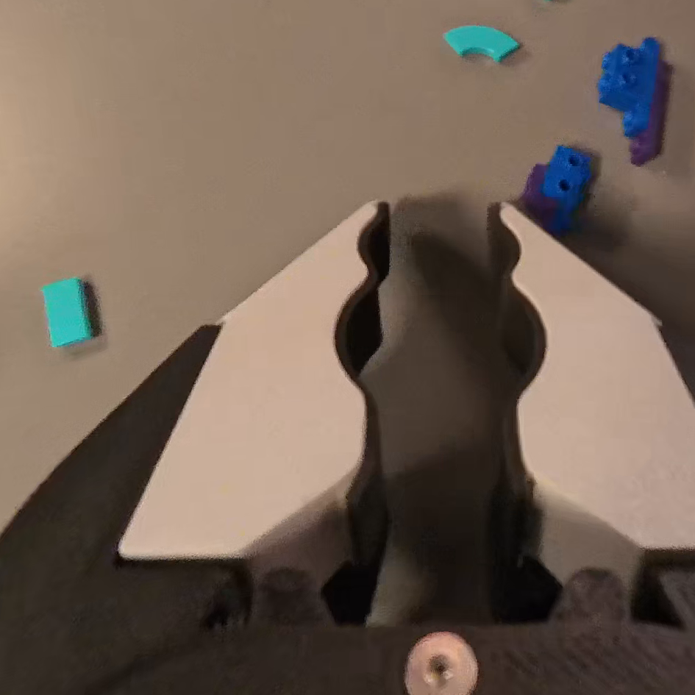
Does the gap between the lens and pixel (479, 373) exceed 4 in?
yes
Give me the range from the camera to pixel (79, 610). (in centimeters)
Looks like 6.7 cm.
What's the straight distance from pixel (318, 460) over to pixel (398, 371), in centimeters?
That's roughly 7.6 cm.
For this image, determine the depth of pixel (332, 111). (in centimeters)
16.4 cm, roughly.
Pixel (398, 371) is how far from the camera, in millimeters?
Maybe 150 mm.
